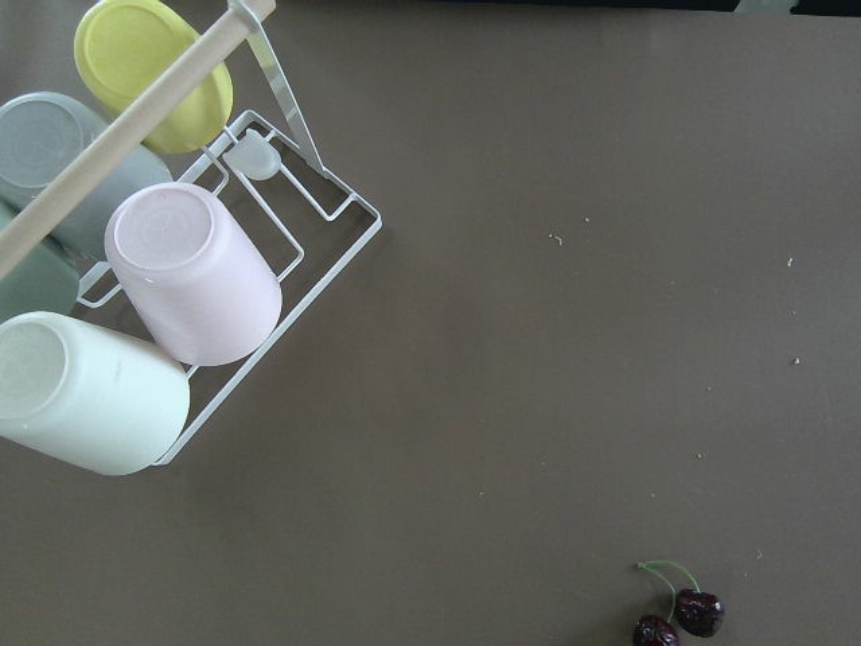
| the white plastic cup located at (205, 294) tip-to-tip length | 9.8 cm |
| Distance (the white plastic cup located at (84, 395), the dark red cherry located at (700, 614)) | 36.3 cm |
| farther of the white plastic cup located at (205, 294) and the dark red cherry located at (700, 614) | the dark red cherry |
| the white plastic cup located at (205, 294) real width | 6.2 cm |
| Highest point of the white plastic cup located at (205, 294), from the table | 16.2 cm |
